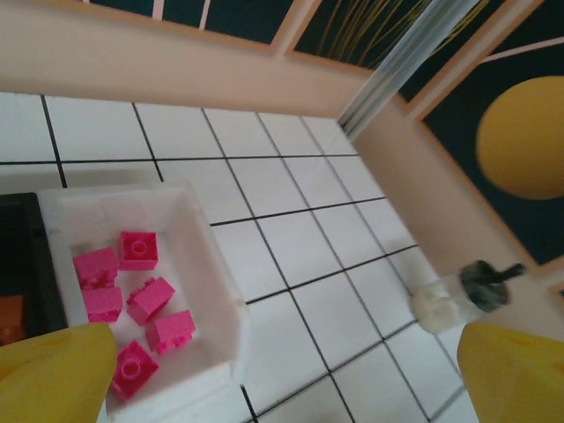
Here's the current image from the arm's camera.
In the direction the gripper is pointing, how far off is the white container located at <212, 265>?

About 173 millimetres

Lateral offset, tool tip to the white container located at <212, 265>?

59 millimetres left

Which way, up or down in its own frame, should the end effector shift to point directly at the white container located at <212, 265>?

Down

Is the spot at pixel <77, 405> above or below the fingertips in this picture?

Below

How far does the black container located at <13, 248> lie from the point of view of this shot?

About 265 millimetres

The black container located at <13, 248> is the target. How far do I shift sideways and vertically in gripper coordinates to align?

208 millimetres left, 69 millimetres down

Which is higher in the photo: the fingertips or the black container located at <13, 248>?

The black container located at <13, 248>

